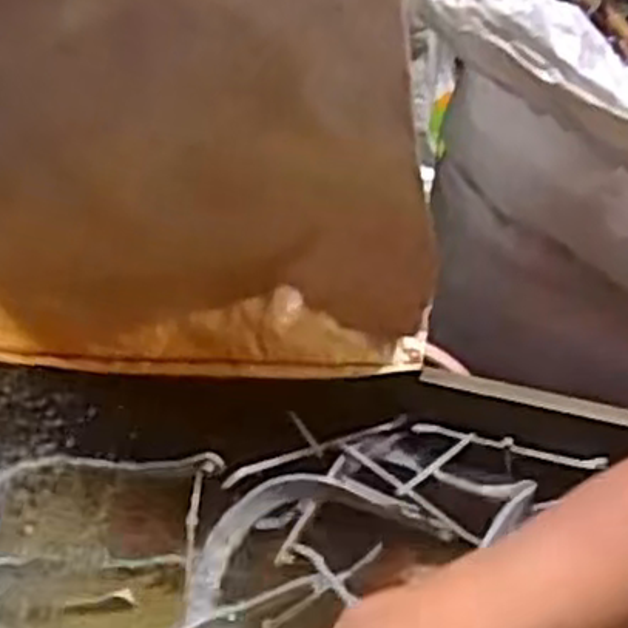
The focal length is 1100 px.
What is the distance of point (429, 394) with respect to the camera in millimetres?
926

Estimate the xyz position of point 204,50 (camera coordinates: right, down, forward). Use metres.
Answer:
(-0.087, -0.213, 0.910)

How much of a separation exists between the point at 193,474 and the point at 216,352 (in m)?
0.123

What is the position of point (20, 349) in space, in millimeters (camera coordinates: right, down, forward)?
(-277, 34, 1088)

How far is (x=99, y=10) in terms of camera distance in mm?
937

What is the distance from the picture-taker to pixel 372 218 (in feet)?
3.201

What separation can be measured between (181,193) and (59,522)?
0.957ft

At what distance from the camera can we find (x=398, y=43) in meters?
0.820

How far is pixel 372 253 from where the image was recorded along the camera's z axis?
100.4cm

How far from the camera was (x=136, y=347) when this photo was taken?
1021 mm

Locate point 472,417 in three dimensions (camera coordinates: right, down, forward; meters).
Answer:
(0.134, 0.087, 0.917)

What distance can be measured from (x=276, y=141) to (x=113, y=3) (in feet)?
0.576

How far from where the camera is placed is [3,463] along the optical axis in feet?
3.112

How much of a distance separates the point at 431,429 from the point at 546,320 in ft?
0.475

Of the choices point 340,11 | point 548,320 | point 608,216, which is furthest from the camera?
point 548,320

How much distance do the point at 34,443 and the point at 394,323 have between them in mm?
340

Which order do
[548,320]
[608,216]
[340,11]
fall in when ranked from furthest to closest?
[548,320]
[608,216]
[340,11]

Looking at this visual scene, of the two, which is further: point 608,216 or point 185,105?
point 185,105

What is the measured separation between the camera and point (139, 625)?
0.805 meters

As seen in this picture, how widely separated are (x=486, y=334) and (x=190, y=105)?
331 millimetres

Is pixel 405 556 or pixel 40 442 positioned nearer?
pixel 405 556

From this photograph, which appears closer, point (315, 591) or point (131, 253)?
point (315, 591)

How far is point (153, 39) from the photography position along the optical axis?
0.954m
